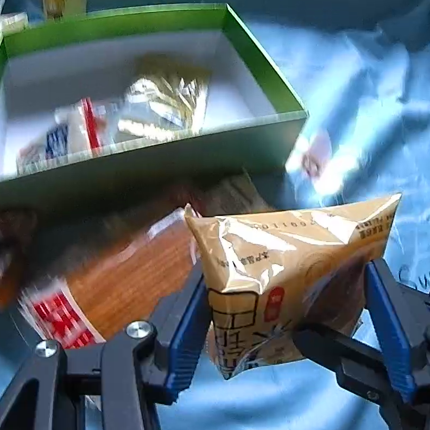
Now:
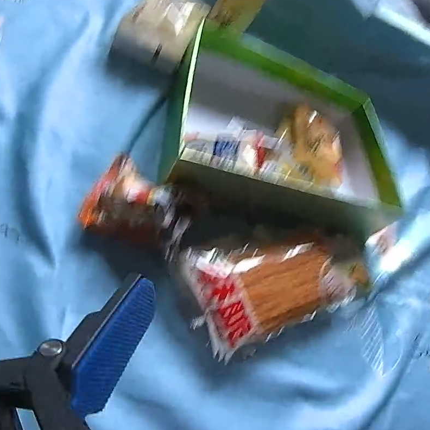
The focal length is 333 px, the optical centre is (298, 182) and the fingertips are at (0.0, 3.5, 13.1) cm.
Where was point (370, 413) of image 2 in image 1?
[347, 413]
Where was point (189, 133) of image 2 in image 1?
[20, 149]
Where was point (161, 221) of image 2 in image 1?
out of view
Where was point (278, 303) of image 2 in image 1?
[135, 316]
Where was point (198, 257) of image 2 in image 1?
[34, 291]
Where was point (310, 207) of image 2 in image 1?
[176, 159]
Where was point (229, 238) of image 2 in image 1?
[70, 252]
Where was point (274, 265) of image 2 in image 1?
[121, 265]
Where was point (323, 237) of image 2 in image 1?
[198, 194]
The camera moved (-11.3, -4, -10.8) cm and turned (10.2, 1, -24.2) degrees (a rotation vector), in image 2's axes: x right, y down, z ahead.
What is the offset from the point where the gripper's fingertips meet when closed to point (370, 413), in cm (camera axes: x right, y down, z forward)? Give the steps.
In image 1: (347, 413)
Lens distortion: too large to triangulate
Depth ≈ 26.8 cm
Right of the camera ≈ 7.1 cm
Down from the camera ≈ 23.0 cm
From the fingertips = (right, down, depth) - fingertips = (7.1, 23.0, 26.8) - (0.0, 3.5, 13.1) = (7.1, 19.5, 13.7) cm
Would the fingertips close on that exact spot? no
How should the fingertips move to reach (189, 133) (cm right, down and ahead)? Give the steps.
In image 1: (20, 149)
Lens distortion: too large to triangulate
Depth ≈ 32.1 cm
Right of the camera ≈ -11.0 cm
Down from the camera ≈ -4.9 cm
From the fingertips = (right, down, depth) - fingertips = (-11.0, -4.9, 32.1) - (0.0, 3.5, 13.1) = (-11.0, -8.4, 19.0) cm
Would the fingertips close on that exact spot? no
